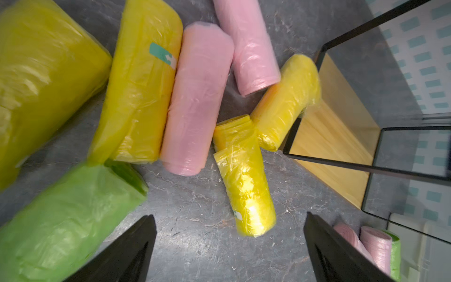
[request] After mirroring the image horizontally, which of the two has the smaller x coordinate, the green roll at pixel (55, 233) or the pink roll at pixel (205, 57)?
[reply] The pink roll
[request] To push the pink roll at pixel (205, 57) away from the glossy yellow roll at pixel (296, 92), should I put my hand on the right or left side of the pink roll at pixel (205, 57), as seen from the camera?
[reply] Right
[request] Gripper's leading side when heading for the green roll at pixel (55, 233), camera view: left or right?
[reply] Left
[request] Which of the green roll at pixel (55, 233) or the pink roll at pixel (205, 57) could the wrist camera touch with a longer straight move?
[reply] The pink roll
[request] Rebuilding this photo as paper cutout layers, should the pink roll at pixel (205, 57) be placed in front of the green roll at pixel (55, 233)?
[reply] No
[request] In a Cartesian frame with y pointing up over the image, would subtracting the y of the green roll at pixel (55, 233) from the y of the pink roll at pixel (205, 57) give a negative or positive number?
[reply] Positive
